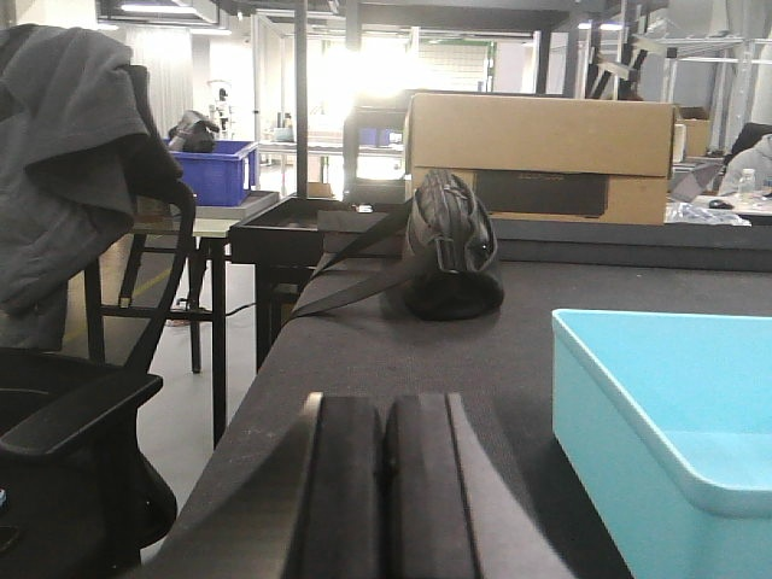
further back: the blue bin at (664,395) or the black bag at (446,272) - The black bag
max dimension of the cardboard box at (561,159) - 44.0 cm
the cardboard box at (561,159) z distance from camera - 106.1 cm
